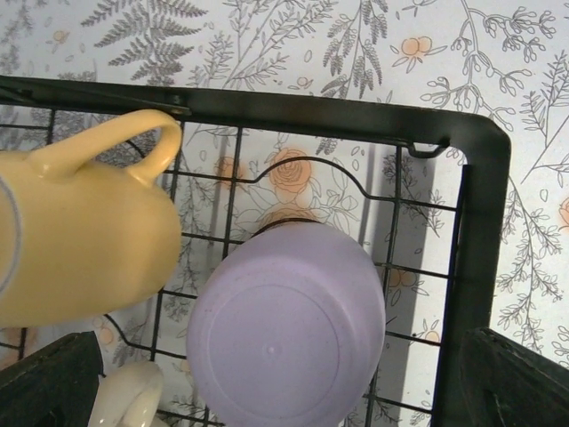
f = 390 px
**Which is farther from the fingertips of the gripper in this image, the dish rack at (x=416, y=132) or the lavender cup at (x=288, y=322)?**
dish rack

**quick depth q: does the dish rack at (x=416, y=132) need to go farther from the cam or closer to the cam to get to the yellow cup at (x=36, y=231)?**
closer

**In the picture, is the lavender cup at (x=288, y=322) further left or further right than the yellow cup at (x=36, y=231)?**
right

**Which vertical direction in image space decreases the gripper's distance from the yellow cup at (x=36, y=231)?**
up

